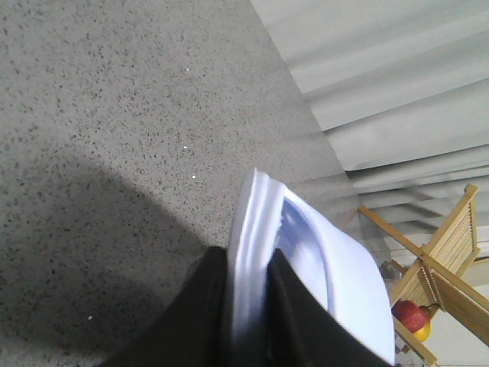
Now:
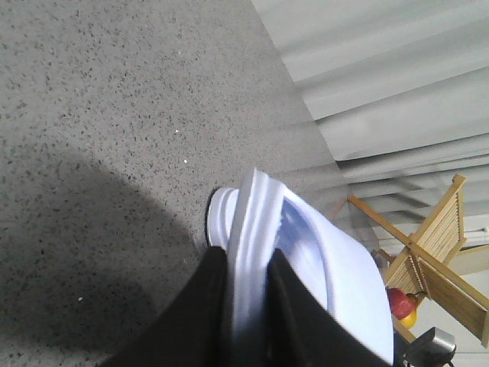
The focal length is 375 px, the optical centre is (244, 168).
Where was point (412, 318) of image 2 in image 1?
[425, 331]
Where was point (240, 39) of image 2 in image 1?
[247, 53]
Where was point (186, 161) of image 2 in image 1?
[194, 177]
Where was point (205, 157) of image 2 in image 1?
[213, 172]
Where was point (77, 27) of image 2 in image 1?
[87, 49]
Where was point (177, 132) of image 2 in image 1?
[185, 148]
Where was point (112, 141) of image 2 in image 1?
[122, 159]
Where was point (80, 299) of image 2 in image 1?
[90, 318]
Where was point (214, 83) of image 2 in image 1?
[222, 98]
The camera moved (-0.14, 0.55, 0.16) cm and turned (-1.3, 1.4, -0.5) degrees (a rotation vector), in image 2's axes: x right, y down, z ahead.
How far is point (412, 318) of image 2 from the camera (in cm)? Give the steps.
Match in image 1: (425, 331)
Lens distortion: small
Without the rotation = (425, 331) rotated by (1.3, -1.4, 0.5) degrees = (411, 321)
Parallax in y = 321 − 318 = 3 px, too small to triangulate
Depth by eye ≈ 90.3 cm
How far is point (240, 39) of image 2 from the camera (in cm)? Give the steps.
Match in image 1: (247, 53)
Lens distortion: small
Without the rotation = (247, 53) rotated by (1.3, -1.4, 0.5) degrees = (239, 44)
Parallax in y = 44 − 39 = 5 px, too small to triangulate
Depth by eye ≈ 49.9 cm
